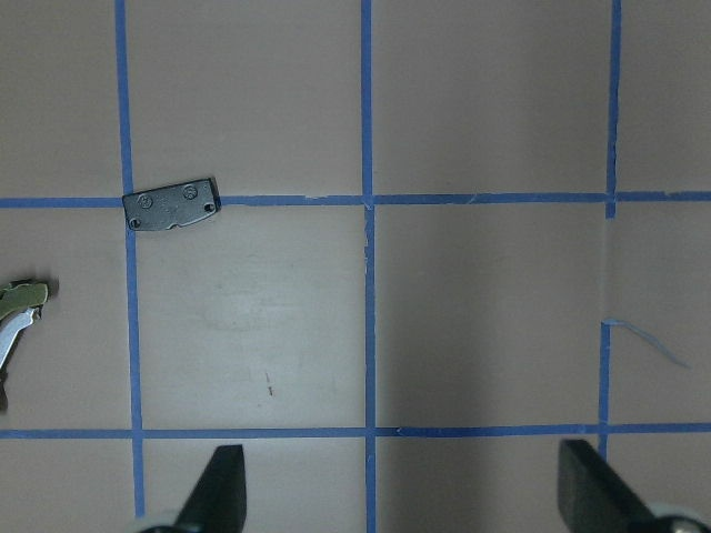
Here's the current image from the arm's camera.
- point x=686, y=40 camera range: 0.504m.
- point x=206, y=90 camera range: 0.506m.
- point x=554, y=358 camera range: 0.528m.
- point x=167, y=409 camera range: 0.531m.
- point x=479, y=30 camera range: 0.503m.
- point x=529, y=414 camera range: 0.533m.
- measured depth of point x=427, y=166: 0.513m.
